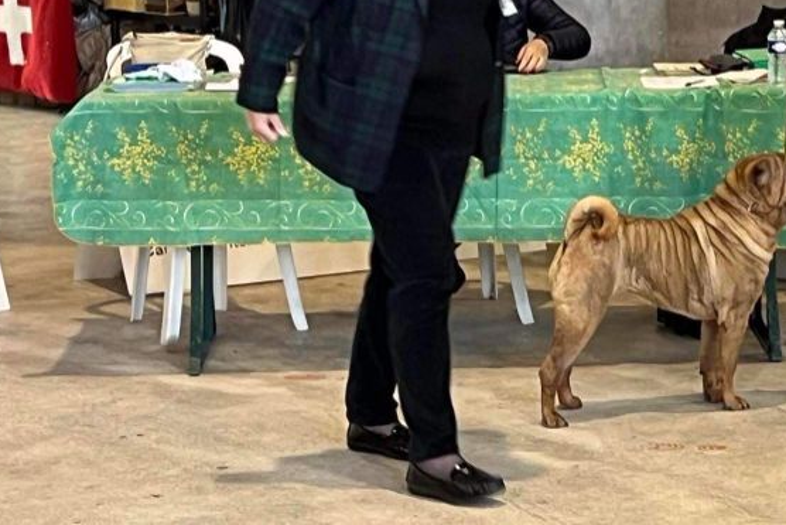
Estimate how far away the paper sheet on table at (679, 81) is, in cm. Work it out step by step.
Edges: (640, 82), (717, 83)
Physical size ≈ 21.2 cm
Apparent size = √((717 − 640)² + (83 − 82)²) = 77 px
Focal length ≈ 2140 px
Depth = focal length × physical size ÷ apparent size = 2140 × 21.2 ÷ 77 = 589.2 cm
